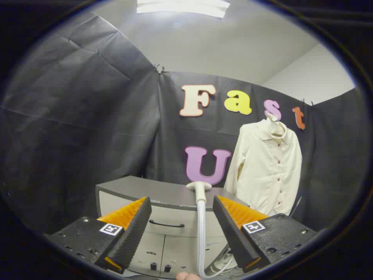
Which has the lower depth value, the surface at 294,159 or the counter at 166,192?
The counter at 166,192
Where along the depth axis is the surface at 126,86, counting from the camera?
About 23.9 inches
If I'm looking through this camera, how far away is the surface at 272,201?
About 17.1 inches
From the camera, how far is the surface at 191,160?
About 33.2 inches
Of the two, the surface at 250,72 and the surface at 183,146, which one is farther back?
The surface at 250,72
